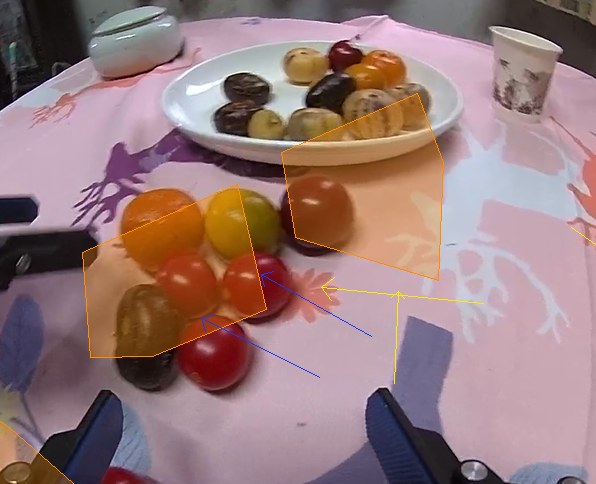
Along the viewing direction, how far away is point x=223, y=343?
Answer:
141 mm.
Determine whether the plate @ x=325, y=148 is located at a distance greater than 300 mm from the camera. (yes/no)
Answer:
No.
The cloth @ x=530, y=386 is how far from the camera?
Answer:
138 mm.
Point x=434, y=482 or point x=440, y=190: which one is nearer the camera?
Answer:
Point x=434, y=482.
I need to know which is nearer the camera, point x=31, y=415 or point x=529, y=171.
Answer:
Point x=31, y=415.
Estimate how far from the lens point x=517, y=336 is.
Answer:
157 mm.
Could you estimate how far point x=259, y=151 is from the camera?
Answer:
231 mm.
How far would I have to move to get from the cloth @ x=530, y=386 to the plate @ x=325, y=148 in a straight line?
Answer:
165 mm.
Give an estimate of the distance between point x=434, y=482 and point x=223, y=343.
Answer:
96 mm.
